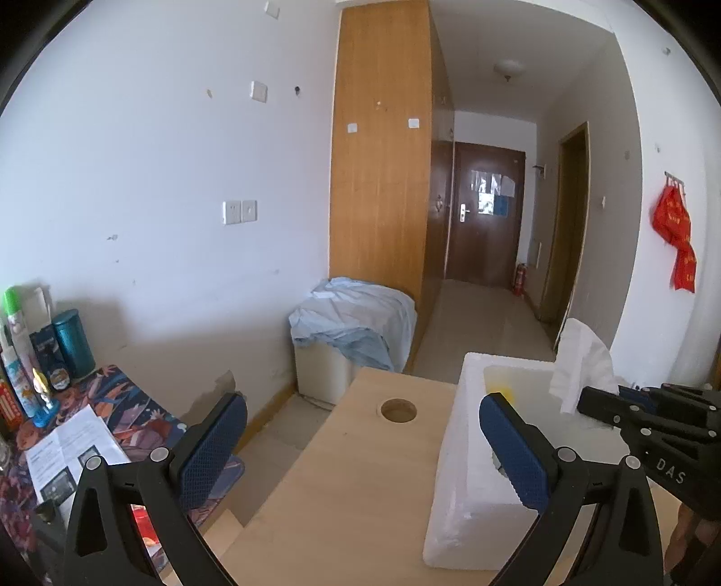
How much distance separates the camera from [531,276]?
303.2 cm

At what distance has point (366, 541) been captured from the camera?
217mm

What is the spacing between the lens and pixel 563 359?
0.17 m

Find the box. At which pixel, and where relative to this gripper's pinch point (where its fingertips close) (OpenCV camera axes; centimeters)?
(469, 496), offset (6.3, 7.1, -0.4)

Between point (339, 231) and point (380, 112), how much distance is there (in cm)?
77.0

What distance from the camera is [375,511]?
25.3 cm

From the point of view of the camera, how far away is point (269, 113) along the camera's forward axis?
893 mm

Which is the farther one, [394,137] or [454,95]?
[454,95]

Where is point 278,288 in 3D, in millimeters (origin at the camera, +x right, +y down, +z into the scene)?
(-390, -118, 1248)

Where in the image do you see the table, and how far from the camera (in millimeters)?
(361, 496), 273 millimeters

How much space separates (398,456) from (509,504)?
23.4 cm

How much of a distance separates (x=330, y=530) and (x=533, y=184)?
4115 millimetres

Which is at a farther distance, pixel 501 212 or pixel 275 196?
pixel 501 212

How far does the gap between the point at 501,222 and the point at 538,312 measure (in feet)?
4.65

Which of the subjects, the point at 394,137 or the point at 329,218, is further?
the point at 329,218

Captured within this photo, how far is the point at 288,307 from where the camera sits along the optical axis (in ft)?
4.46

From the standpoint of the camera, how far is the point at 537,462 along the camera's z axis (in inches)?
2.42

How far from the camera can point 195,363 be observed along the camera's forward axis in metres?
0.84

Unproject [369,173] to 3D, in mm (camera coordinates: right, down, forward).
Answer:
(43, -782, 1413)
